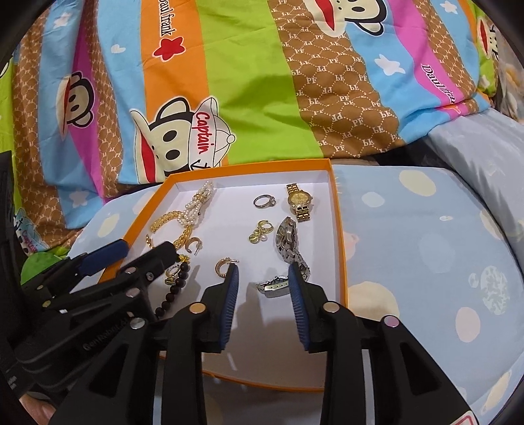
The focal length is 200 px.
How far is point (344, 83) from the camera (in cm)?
26.9
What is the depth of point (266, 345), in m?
0.12
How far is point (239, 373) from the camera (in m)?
0.10
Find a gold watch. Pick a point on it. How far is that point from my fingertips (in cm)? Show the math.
Where the fingertips would meet: pixel (265, 275), depth ~ 12.9 cm
Gold watch: pixel (299, 199), depth ~ 19.2 cm
Forward = object depth - fingertip depth = 19.2 - 12.9 = 6.3 cm
Right of the fingertips ~ 3.3 cm
Down from the fingertips ~ -5.6 cm
Distance = sqrt(forward**2 + right**2 + down**2) = sqrt(6.3**2 + 3.3**2 + (-5.6)**2) = 9.1 cm
